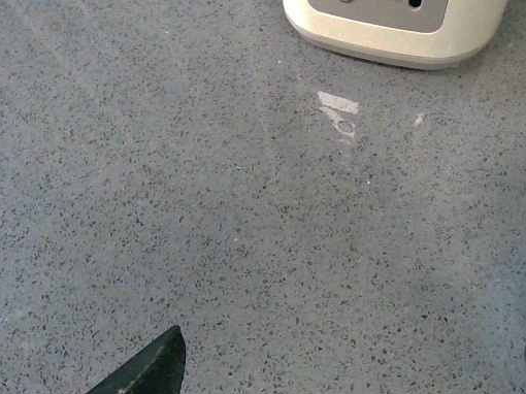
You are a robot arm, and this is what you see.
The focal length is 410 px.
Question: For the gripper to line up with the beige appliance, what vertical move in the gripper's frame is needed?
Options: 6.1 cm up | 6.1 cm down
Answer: 6.1 cm up

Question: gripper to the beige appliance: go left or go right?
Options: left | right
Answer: right

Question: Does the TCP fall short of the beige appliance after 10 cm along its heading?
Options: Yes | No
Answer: Yes

